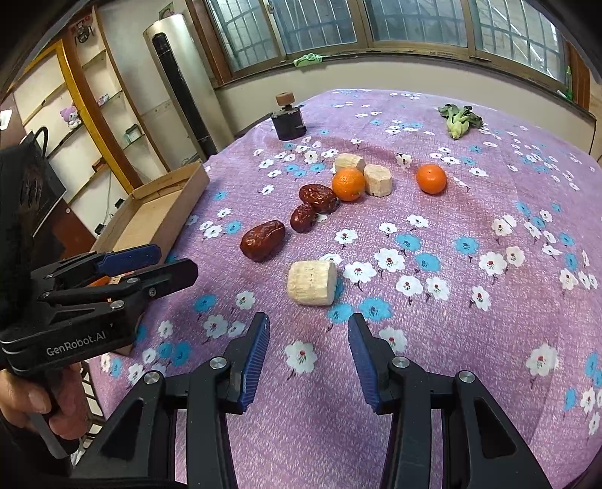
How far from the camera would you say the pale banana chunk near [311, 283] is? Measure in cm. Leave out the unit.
15.8
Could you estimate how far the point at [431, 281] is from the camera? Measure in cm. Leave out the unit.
16.4
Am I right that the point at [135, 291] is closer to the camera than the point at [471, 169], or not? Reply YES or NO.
YES
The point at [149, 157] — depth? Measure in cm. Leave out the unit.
158.2
